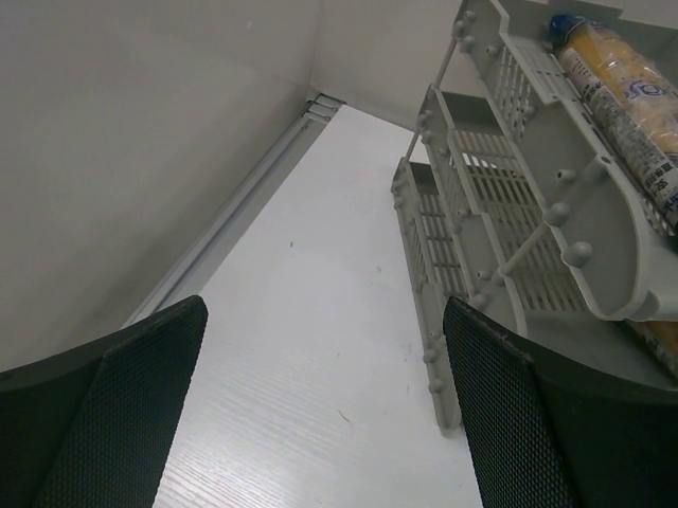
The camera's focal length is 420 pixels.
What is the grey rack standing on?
A white surface.
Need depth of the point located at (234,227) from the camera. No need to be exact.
0.48 m.
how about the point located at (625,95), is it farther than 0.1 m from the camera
Yes.
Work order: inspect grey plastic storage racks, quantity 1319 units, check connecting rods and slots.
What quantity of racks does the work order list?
1319 units
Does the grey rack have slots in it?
Yes, it does.
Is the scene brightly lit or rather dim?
Rather dim.
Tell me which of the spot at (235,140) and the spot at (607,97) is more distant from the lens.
The spot at (235,140).
